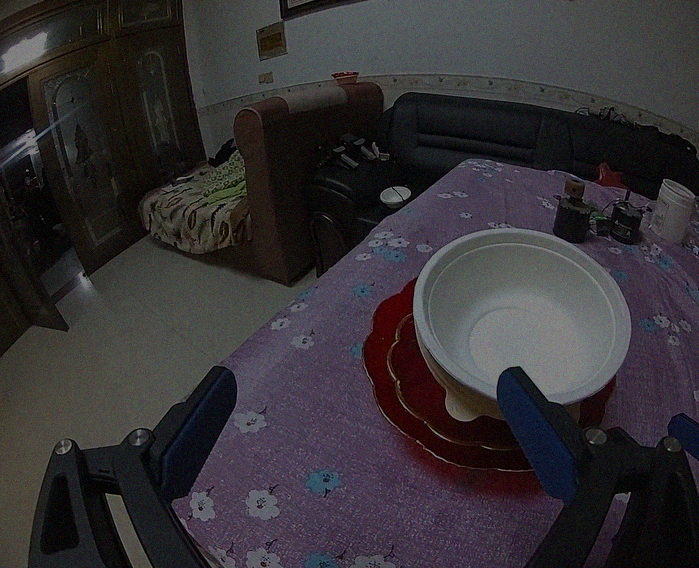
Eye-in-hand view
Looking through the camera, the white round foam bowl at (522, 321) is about 21 cm away.
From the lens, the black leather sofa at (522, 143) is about 122 cm away.
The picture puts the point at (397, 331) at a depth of 26 cm.
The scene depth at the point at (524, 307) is 22 cm.
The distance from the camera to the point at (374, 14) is 138 cm.
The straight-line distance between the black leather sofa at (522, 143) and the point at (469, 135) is 27 cm.
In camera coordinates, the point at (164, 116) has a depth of 227 cm.
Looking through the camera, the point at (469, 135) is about 135 cm away.
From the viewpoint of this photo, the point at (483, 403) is 15 cm away.
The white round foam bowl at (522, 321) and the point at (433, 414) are 10 cm apart.
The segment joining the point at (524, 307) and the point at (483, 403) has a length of 11 cm.
